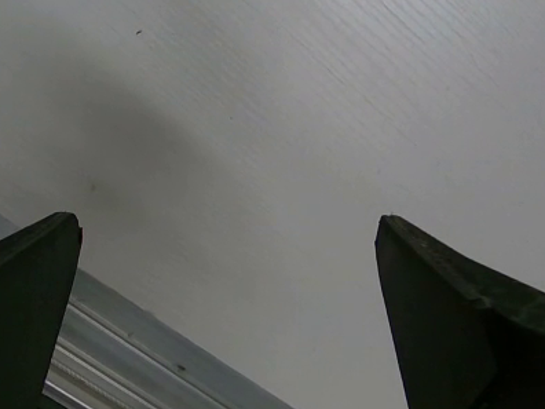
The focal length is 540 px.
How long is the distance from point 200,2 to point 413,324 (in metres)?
0.200

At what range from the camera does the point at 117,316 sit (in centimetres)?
32.8

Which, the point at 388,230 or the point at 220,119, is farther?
the point at 220,119

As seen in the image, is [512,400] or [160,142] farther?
[160,142]

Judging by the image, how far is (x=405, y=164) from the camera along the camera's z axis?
30.5cm

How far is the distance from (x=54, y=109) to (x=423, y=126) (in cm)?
19.8

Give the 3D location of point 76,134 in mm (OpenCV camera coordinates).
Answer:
(-104, -37, 280)

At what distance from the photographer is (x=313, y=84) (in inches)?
11.13

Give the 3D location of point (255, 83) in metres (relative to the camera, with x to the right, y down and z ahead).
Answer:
(-0.009, -0.063, 0.279)

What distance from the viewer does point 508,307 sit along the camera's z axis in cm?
8.5

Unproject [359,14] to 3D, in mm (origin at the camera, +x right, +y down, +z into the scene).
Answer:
(44, -97, 271)

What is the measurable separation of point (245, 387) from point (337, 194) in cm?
14.3

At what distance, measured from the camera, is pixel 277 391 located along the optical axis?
13.99 inches

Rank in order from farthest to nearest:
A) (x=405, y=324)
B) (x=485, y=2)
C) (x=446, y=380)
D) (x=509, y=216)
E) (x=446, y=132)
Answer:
(x=509, y=216), (x=446, y=132), (x=485, y=2), (x=405, y=324), (x=446, y=380)

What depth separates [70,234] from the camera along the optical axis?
14.8 centimetres

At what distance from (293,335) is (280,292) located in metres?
0.032

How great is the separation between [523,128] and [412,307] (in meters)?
0.223

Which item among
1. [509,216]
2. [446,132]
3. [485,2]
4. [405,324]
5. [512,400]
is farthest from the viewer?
[509,216]

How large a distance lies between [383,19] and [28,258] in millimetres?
219

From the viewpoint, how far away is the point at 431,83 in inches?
11.38

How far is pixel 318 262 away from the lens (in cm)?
32.3

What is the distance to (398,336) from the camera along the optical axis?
0.131 m

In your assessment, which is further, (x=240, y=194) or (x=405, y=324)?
(x=240, y=194)
